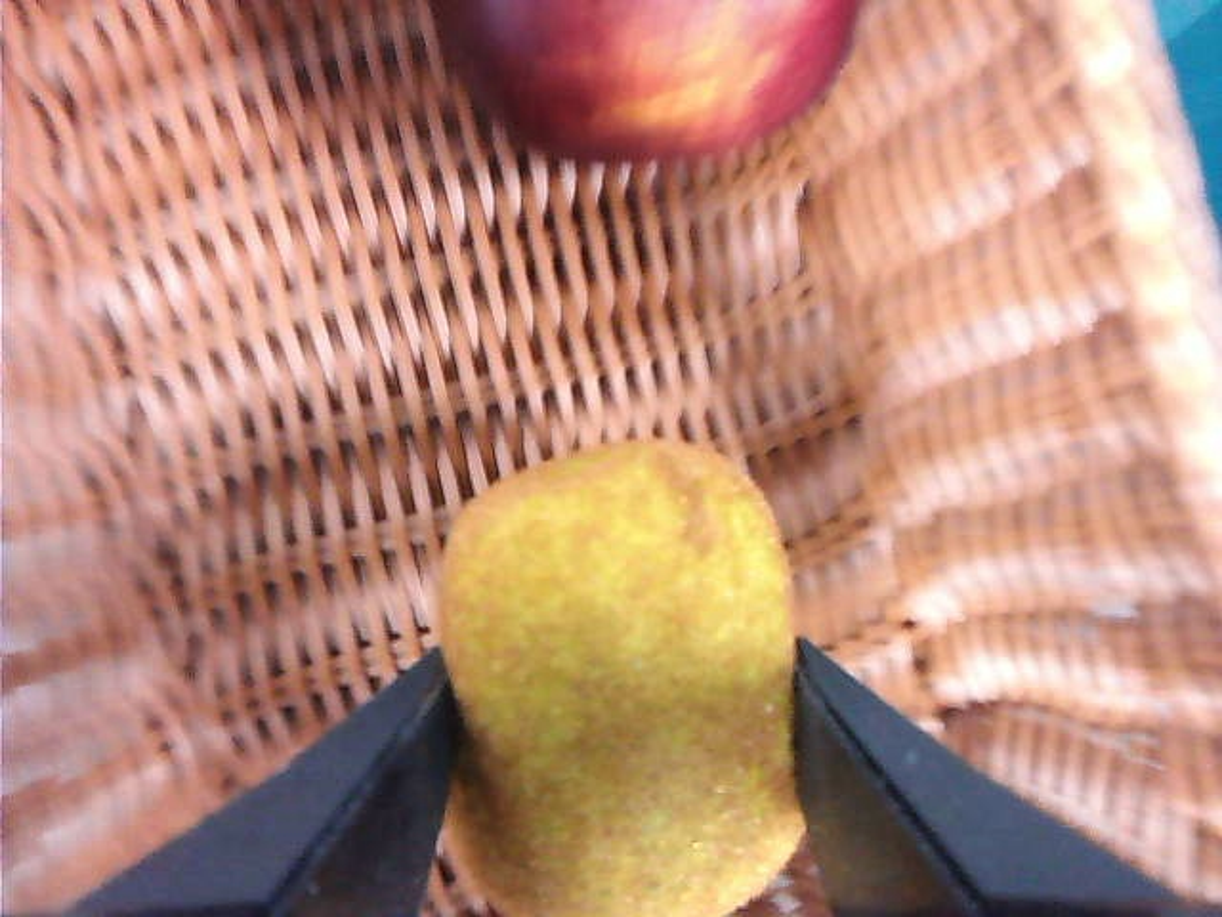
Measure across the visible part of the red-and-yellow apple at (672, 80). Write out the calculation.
True size ≈ 5.4 cm
Opposite edges: (468, 80), (829, 80)
Apparent size = 829 − 468 = 361 px
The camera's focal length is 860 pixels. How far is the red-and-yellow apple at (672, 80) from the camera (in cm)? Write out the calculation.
Distance from the camera = focal length × true size / apparent size = 860 × 5.4 / 361 = 12.9 cm
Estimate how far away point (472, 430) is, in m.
0.164
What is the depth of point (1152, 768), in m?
0.129
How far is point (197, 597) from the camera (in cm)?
15.8
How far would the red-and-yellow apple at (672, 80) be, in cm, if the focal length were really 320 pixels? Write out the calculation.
Distance from the camera = focal length × true size / apparent size = 320 × 5.4 / 361 = 4.8 cm
